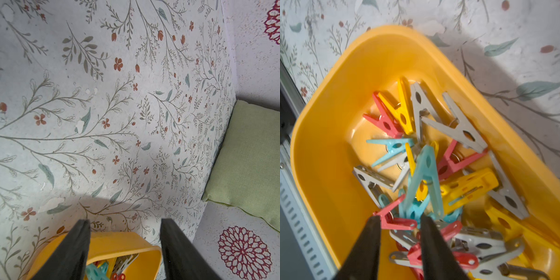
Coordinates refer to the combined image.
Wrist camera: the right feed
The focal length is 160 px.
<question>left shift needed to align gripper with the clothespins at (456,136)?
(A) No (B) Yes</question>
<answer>(A) No</answer>
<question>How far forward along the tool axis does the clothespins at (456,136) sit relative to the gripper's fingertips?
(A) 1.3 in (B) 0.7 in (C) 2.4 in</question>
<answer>(C) 2.4 in</answer>
